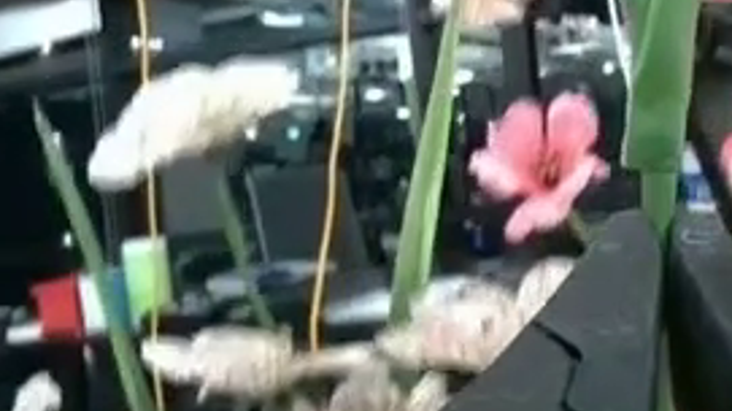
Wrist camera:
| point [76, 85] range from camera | 378 centimeters |
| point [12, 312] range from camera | 253 centimeters |
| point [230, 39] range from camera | 362 centimeters |
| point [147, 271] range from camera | 236 centimeters |
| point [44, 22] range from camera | 381 centimeters |
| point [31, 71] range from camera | 385 centimeters |
